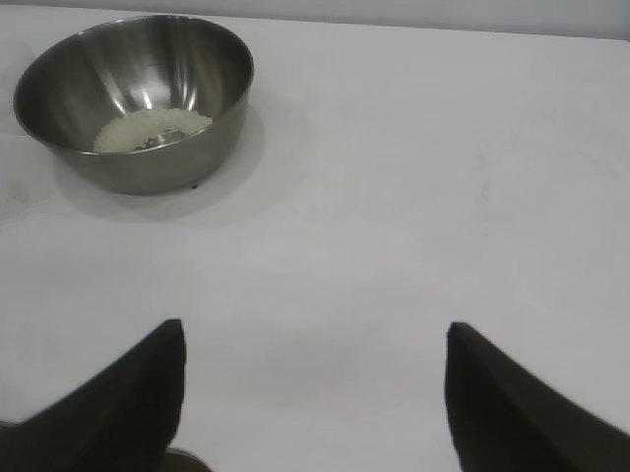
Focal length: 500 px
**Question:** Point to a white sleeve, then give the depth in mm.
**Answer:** No white sleeve in view, so I can't say.

